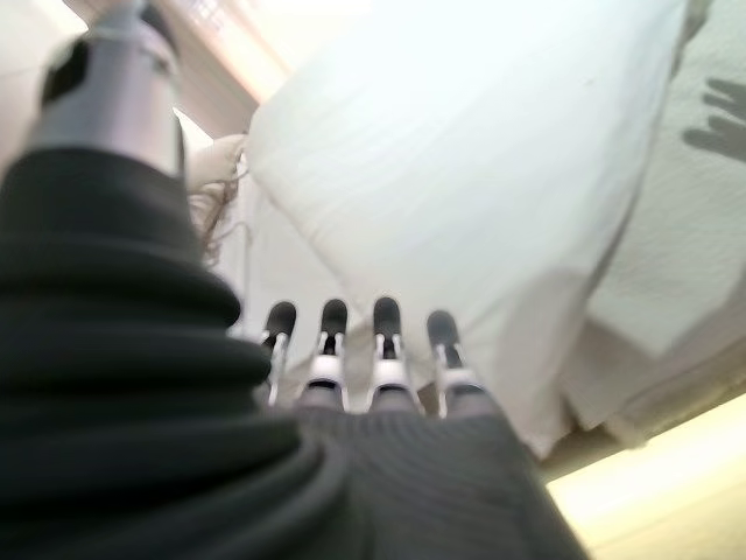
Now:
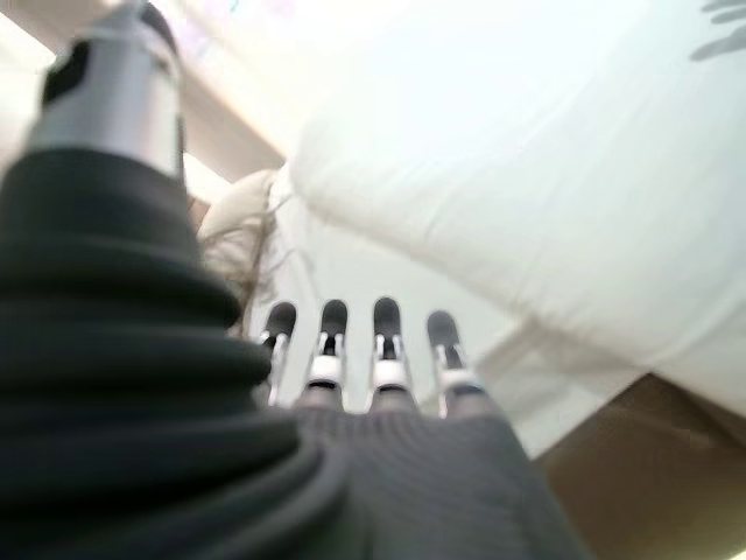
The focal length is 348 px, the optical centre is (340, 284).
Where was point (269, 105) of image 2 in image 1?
[262, 61]
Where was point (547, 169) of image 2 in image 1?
[394, 203]
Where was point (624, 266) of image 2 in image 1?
[417, 289]
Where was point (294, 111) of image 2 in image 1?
[287, 71]
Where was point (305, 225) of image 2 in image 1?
[257, 200]
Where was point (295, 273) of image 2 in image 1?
[238, 244]
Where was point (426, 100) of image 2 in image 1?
[350, 113]
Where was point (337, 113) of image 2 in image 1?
[286, 104]
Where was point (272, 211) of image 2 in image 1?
[237, 179]
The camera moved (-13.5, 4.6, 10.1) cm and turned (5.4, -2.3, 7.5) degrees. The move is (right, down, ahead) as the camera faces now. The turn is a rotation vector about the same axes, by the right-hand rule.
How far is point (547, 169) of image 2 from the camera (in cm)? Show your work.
Match in image 1: (394, 203)
Lens distortion: small
Without the rotation = (394, 203) rotated by (-5.4, 2.3, -7.5) degrees = (398, 229)
Shift in x = 398 - 547 = -149 px
Pixels from centre = 398 - 340 = 58 px
Depth = (focal length * move right - pixels from centre * move ahead) / shift = (348 * (-13.5) - 58 * 10.1) / (-149) = (-4698 - 585.8) / (-149) = -5283.8 / (-149) = 35.5 cm
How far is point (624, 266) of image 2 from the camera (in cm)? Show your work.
Match in image 1: (417, 289)
Lens distortion: small
Without the rotation = (417, 289) rotated by (-5.4, 2.3, -7.5) degrees = (434, 311)
Shift in x = 434 - 624 = -190 px
Pixels from centre = 434 - 340 = 94 px
Depth = (focal length * move right - pixels from centre * move ahead) / shift = (348 * (-13.5) - 94 * 10.1) / (-190) = (-4698 - 949.4) / (-190) = -5647.4 / (-190) = 29.7 cm
